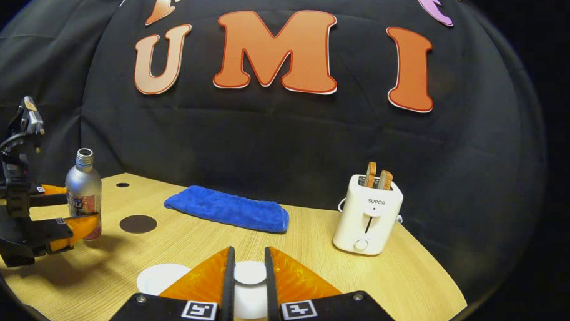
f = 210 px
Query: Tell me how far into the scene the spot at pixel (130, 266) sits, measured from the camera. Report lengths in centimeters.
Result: about 21.2 centimeters
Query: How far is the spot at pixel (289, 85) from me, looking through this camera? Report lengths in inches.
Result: about 19.3 inches
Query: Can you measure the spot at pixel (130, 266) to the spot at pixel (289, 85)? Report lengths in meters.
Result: about 0.576 meters
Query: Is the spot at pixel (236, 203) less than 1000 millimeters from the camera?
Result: yes
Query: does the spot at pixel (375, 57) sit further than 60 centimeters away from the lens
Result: no
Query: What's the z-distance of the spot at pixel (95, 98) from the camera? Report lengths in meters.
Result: about 0.594 meters
